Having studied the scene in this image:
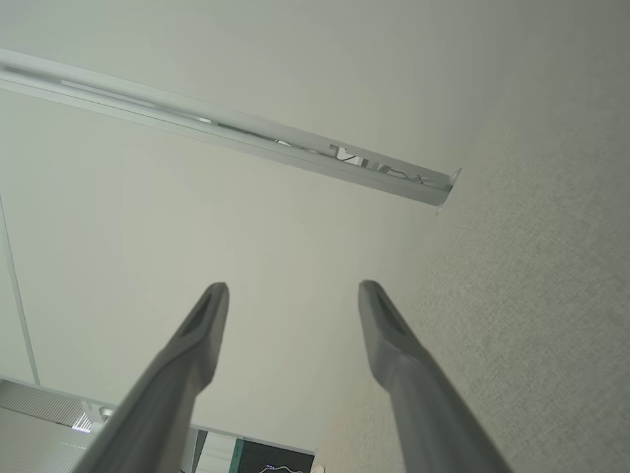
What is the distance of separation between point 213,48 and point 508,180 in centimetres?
48.3

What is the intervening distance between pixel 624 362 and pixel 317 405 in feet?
3.192

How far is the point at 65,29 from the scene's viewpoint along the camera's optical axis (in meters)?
0.505

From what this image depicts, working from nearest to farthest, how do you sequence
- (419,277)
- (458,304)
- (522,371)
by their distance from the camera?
1. (522,371)
2. (458,304)
3. (419,277)

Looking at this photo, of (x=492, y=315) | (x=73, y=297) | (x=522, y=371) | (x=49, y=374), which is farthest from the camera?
(x=49, y=374)

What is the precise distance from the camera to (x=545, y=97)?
0.907 ft

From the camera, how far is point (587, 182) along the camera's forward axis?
0.203m

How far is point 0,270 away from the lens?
0.742 m

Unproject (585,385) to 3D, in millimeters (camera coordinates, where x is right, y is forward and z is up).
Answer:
(135, 168, -75)

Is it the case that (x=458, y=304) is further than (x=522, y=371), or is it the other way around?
(x=458, y=304)

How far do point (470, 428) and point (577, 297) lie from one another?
6.63 inches

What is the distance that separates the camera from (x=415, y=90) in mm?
555

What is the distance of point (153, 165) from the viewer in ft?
2.059

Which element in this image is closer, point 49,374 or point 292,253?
point 292,253

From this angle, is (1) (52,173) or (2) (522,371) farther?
(1) (52,173)

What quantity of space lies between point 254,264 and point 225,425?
0.664 m

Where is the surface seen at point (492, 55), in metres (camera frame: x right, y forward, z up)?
(0.284, 0.534, 0.290)

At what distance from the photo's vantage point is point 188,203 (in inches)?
26.25

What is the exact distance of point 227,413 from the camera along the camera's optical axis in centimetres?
102.8

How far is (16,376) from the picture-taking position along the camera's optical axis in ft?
3.055

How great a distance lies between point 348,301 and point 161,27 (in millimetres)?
670

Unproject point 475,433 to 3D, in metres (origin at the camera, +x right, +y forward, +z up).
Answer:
(0.030, 0.063, -0.037)

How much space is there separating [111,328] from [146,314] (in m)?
0.125
